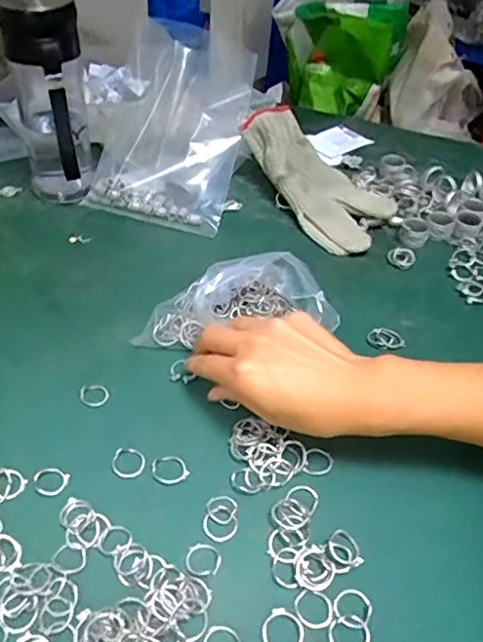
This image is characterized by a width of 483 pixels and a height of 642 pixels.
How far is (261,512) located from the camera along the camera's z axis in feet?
1.161

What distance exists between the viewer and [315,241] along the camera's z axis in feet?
1.852

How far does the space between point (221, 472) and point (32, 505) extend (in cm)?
12.0

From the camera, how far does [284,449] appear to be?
1.250 feet

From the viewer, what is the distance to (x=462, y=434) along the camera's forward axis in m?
0.348

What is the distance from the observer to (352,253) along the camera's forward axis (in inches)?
21.54

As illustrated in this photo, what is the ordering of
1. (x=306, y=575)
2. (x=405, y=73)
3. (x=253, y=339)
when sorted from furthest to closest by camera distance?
(x=405, y=73) > (x=253, y=339) > (x=306, y=575)

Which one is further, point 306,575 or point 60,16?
point 60,16

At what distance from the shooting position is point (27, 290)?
1.614 ft

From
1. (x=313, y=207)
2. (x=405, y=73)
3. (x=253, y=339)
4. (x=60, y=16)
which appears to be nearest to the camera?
(x=253, y=339)

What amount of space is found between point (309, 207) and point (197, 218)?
11.2 centimetres

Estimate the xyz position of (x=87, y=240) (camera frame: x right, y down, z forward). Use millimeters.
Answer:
(-147, -77, 542)

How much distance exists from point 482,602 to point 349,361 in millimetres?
158

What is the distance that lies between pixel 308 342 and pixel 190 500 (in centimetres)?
12.5

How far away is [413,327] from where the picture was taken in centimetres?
48.5

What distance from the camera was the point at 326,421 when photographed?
0.348 m

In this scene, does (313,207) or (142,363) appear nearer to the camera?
(142,363)

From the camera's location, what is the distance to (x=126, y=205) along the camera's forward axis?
579 millimetres

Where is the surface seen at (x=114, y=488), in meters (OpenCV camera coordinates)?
(-0.081, 0.108, 0.359)

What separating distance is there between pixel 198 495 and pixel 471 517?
17.6cm

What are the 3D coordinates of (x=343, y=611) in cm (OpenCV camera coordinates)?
(5.7, 16.2, 31.3)

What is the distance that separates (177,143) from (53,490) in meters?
0.414

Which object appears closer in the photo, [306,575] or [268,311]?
[306,575]
